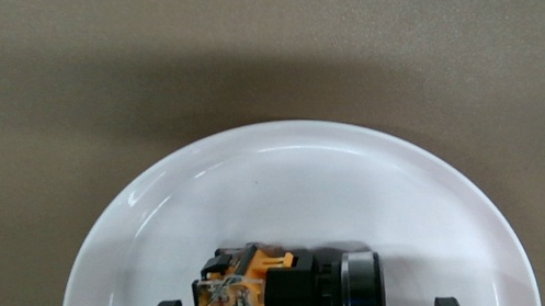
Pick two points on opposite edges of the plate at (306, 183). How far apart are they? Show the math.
Real size ≈ 16.8 cm
Edge pixels: (71, 275), (527, 257)
Size in the image = sqrt((527 - 71)^2 + (275 - 257)^2) = 456 px
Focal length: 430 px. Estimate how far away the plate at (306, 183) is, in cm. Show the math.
Distance from the camera = focal length * real size / size in the image = 430 * 16.8 / 456 = 15.8 cm
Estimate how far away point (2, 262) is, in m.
0.172
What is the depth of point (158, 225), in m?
0.165
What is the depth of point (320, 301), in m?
0.151
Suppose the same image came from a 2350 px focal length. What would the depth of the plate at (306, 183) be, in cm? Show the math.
Distance from the camera = focal length * real size / size in the image = 2350 * 16.8 / 456 = 86.6 cm
